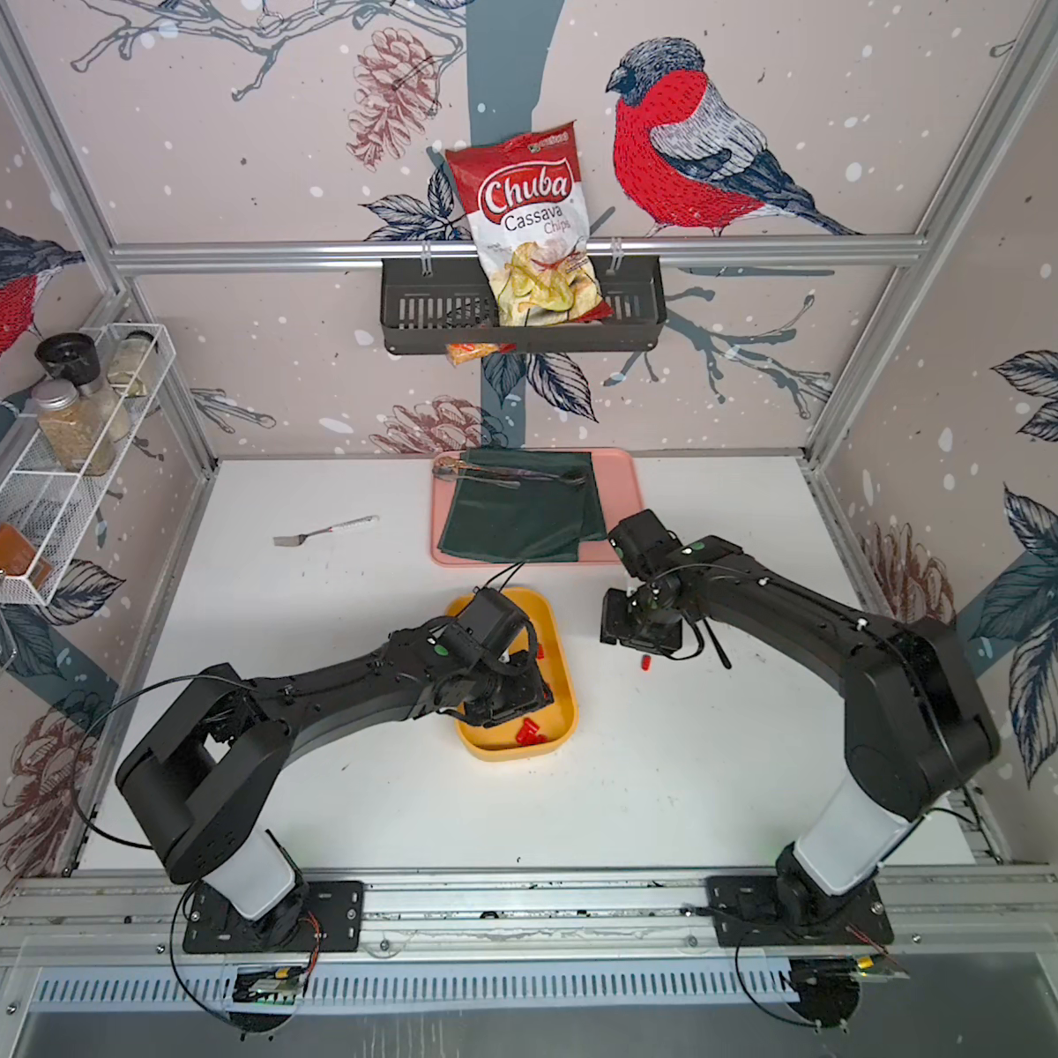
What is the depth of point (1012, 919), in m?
0.75
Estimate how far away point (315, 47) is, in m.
0.78
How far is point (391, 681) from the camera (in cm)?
57.8
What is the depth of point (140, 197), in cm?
90.5
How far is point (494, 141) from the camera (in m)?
0.87
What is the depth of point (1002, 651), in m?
0.84
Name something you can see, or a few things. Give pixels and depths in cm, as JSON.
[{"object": "dark green folded cloth", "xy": [507, 505], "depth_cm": 115.3}, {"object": "black wire hanging basket", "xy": [427, 311], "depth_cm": 108.1}, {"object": "black tongs on tray", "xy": [447, 465], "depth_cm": 121.3}, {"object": "silver lid spice jar", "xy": [72, 423], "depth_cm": 72.7}, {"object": "Chuba cassava chips bag", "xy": [524, 196], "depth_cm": 83.0}, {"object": "clear pale spice jar", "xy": [128, 356], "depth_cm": 87.1}]
